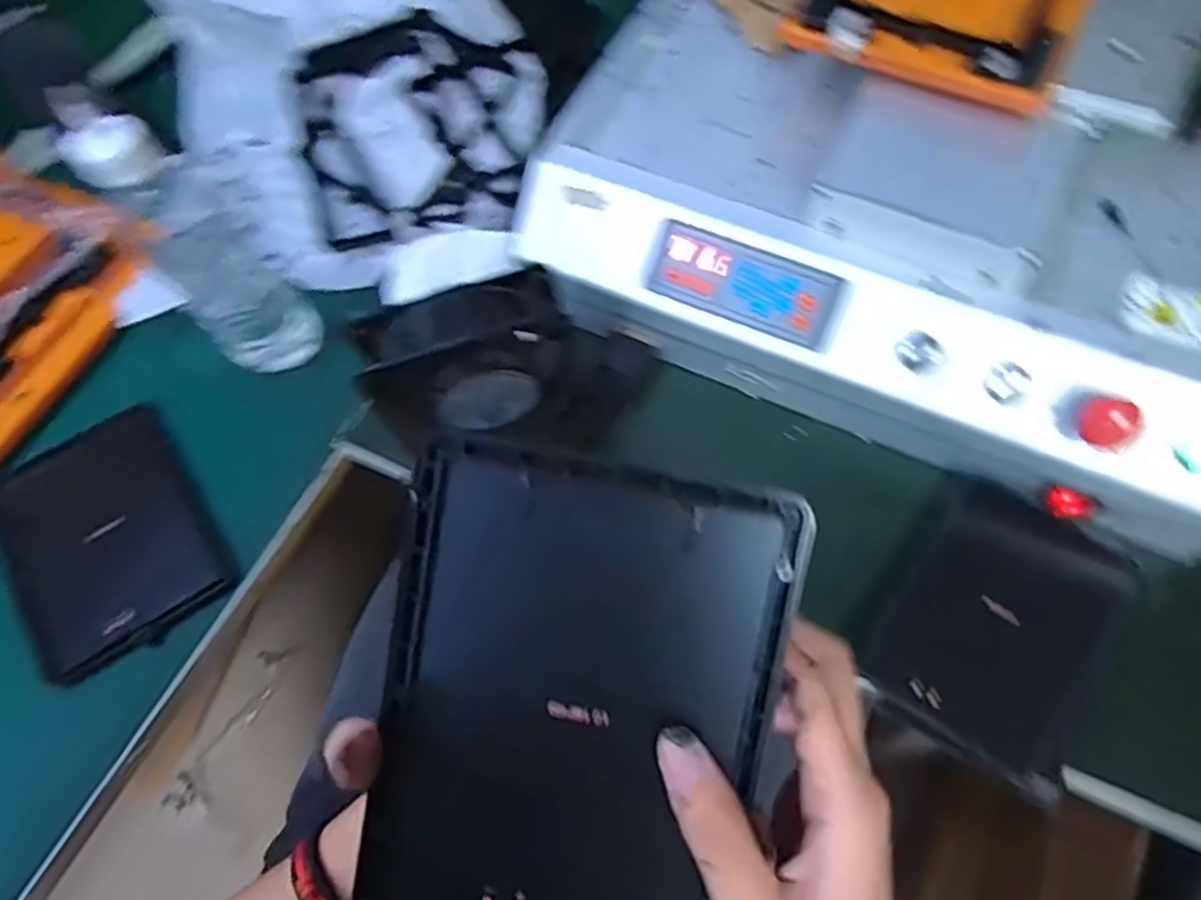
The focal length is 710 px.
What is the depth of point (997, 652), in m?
0.405
